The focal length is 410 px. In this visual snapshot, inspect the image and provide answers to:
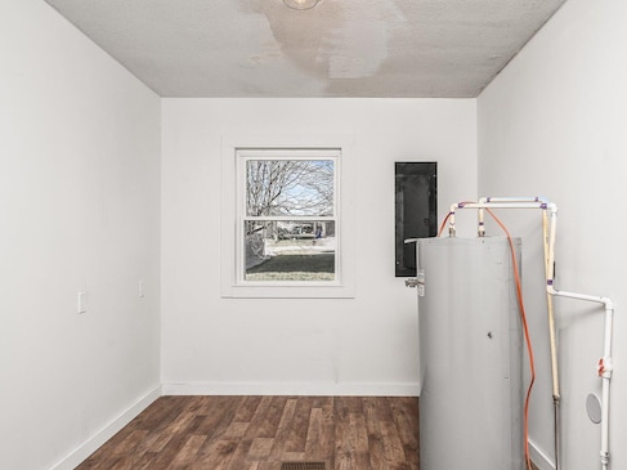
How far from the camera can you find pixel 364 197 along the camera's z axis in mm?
3509

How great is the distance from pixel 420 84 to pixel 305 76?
891 mm

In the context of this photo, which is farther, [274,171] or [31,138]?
[274,171]

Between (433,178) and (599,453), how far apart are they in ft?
7.36

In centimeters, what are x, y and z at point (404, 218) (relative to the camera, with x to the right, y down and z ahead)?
(77, -14, 343)

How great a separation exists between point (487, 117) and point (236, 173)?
6.98 feet

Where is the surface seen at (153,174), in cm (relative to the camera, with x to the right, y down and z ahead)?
(-130, -49, 350)

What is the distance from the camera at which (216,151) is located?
143 inches

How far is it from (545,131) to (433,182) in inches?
47.4

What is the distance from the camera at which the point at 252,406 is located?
129 inches

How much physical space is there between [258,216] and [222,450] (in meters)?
1.84

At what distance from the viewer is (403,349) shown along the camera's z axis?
3449 millimetres

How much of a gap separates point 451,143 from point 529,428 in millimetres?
2229

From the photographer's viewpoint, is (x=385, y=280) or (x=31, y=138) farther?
(x=385, y=280)

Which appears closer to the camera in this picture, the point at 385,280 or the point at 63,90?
the point at 63,90

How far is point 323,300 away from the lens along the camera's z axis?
3537mm

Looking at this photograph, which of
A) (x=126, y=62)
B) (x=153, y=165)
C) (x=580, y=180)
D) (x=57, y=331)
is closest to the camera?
(x=580, y=180)

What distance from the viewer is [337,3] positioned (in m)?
2.13

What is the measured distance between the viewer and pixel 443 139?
11.4ft

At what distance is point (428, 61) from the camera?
2.78 meters

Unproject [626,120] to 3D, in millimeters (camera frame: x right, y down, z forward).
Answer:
(1272, -466, 1598)

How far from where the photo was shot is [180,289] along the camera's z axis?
143 inches

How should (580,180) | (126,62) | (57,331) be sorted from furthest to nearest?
(126,62), (57,331), (580,180)
